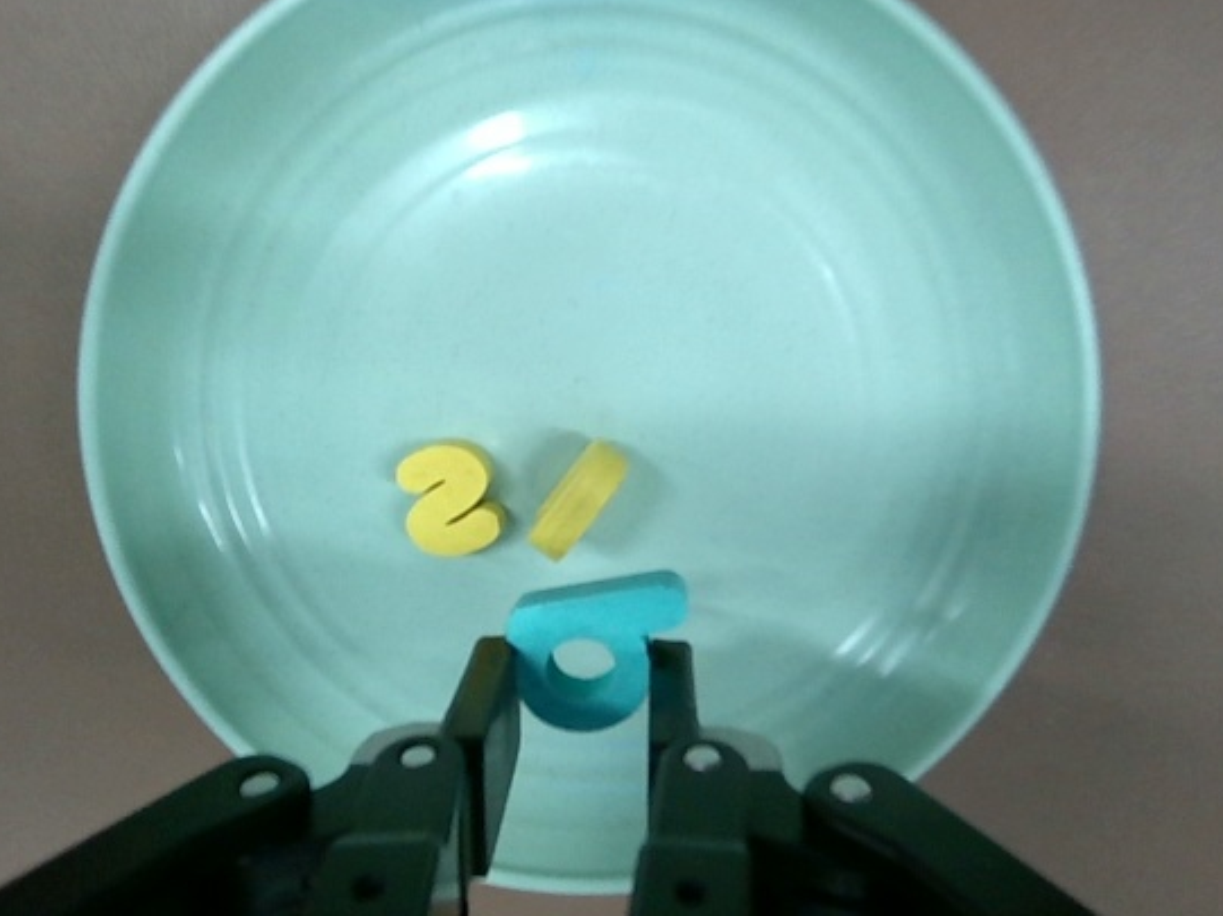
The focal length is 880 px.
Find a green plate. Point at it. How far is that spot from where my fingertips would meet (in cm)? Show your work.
Where the fingertips would meet: at (587, 695), depth ≈ 16.4 cm
Green plate: at (821, 236), depth ≈ 18.6 cm
Ahead = object depth − fingertip depth = 18.6 − 16.4 = 2.2 cm
Right of the fingertips ≈ 4.8 cm
Down from the fingertips ≈ -9.0 cm
Distance = √(ahead² + right² + down²) = √(2.2² + 4.8² + (-9.0)²) = 10.4 cm
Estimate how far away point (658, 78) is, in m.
0.18
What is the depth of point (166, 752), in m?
0.21
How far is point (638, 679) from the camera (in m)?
0.16
